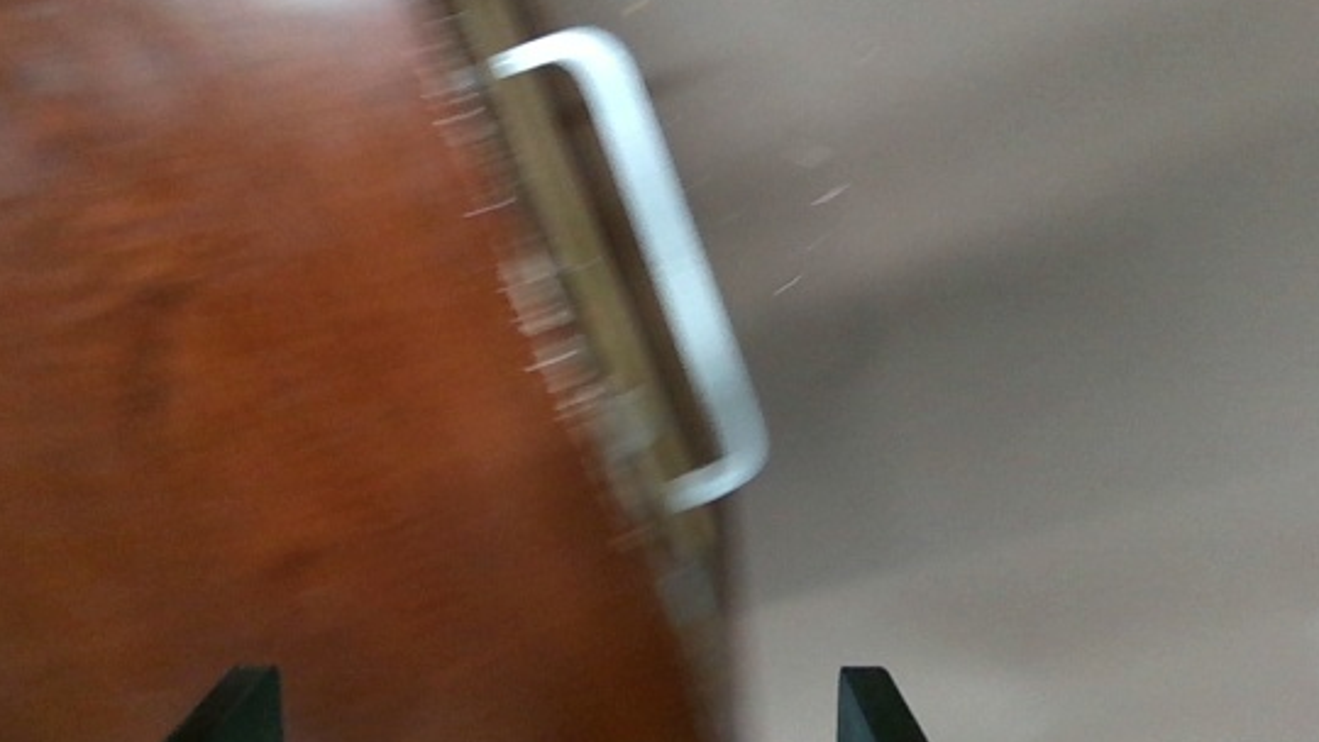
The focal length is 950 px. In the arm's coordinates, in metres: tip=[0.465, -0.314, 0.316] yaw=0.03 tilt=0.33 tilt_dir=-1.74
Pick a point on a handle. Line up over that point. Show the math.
Handle: at (592, 54)
Going straight down, the gripper lands at: (612, 400)
Offset right in the image ≈ -0.008 m
Offset up in the image ≈ 0.089 m
Image right, in the arm's axes = (cos(yaw), sin(yaw)) = (cos(0.03), sin(0.03)) = (1.000, 0.030)
Image up, in the arm's axes = (-sin(yaw), cos(yaw)) = (-0.030, 1.000)
Move = offset right × image right + offset up × image up = -0.008 × (1.000, 0.030) + 0.089 × (-0.030, 1.000) = (-0.011, 0.089) m
New position = tip + move = (0.465, -0.314) + (-0.011, 0.089) = (0.454, -0.225) m
Length of the move = √((-0.011)² + 0.089²) = 0.090 m
Lined up before moving (within 0.02 m)? 0.090 ≥ 0.02, so no
